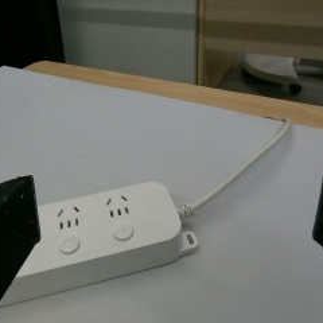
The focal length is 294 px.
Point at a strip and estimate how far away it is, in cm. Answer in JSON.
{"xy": [97, 233], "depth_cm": 22.9}
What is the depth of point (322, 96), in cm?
163.4
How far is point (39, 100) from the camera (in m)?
0.493
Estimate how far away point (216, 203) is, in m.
0.282
